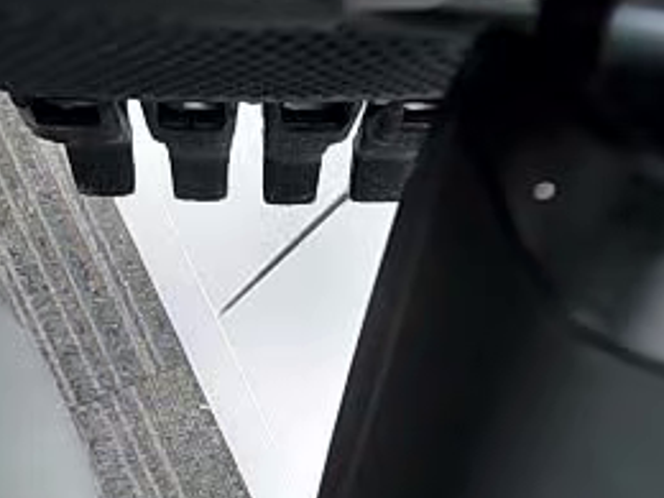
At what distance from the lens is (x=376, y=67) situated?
2.89 inches

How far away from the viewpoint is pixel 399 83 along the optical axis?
7.7 cm

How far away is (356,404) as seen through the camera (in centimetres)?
5.4

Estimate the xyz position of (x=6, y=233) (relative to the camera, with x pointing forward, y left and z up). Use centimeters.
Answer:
(53.9, 23.7, 1.2)

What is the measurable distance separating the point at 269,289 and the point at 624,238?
0.374 meters

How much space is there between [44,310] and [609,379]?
0.541 m

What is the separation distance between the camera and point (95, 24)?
0.214 ft

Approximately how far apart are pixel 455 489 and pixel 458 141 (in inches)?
0.78

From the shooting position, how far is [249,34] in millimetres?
70

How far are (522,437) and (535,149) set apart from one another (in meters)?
0.015

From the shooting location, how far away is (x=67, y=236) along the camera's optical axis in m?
0.556

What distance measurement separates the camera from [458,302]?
44 millimetres

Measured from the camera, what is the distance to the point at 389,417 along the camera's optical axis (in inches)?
1.89

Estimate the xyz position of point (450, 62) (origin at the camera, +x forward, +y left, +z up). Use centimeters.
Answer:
(7.1, -1.0, 1.6)

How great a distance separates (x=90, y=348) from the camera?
53.7cm

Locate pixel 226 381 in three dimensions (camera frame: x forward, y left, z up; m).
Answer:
(0.512, 0.072, -0.091)
